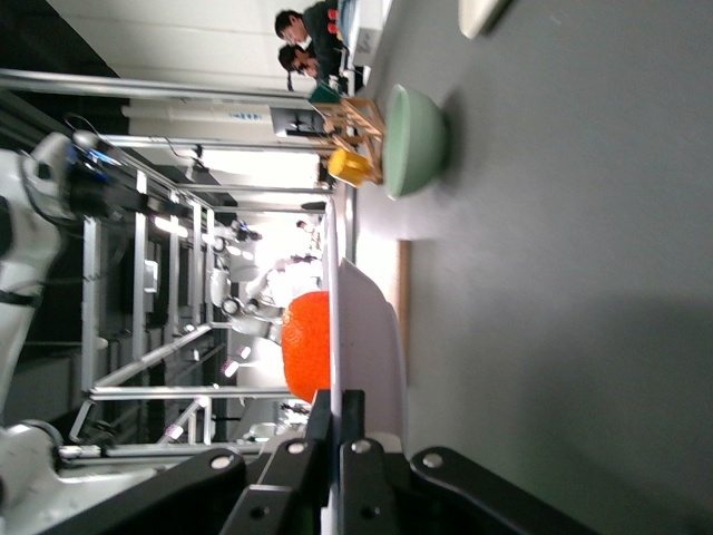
In terms of distance to the camera, which is greater: the surface at 352,116 or the surface at 594,190? -> The surface at 352,116.
What's the range from the camera to the surface at 438,124, in m? -> About 0.49 metres.
which of the surface at 657,142 and the surface at 599,311 does the camera see from farther away -> The surface at 599,311.
Which of the surface at 16,171 and the surface at 480,254 is at the front, depth-wise? -> The surface at 480,254.
